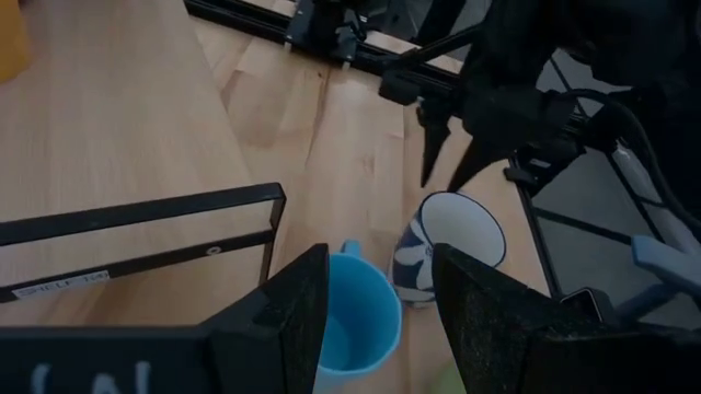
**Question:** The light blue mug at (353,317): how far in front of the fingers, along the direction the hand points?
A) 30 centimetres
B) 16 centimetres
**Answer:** B

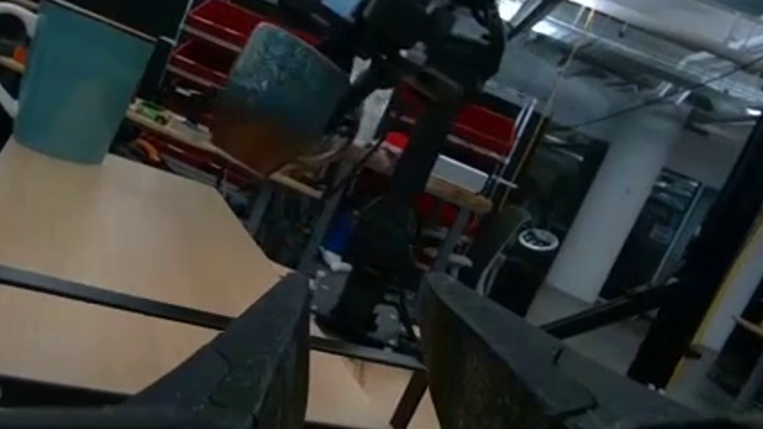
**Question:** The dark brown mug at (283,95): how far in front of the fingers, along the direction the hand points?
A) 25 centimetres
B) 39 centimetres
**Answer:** B

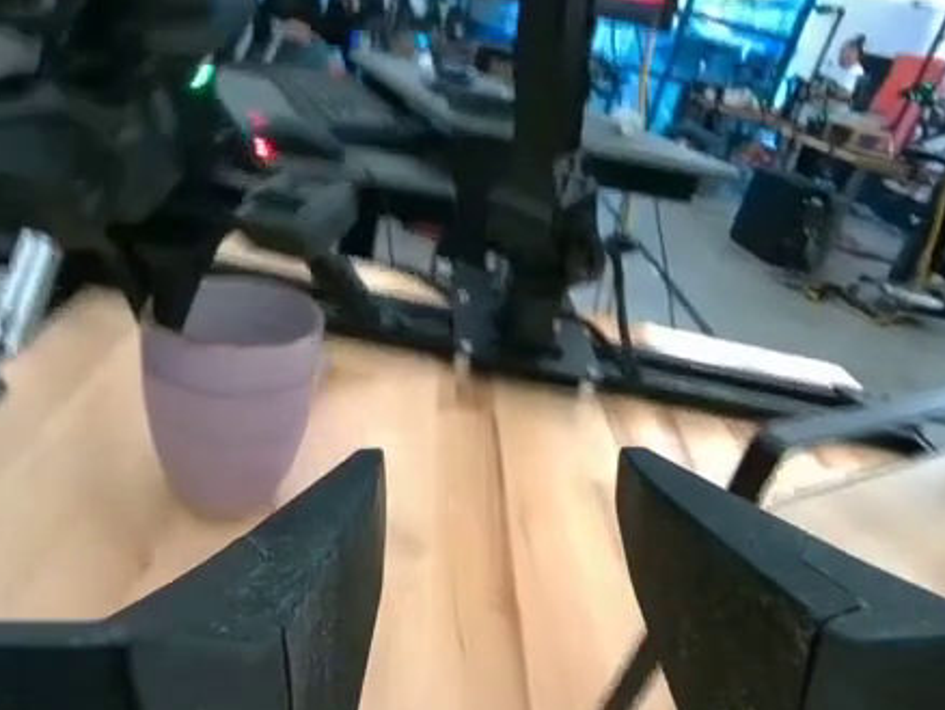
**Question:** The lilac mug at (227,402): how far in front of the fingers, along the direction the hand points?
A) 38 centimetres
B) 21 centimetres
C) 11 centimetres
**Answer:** B

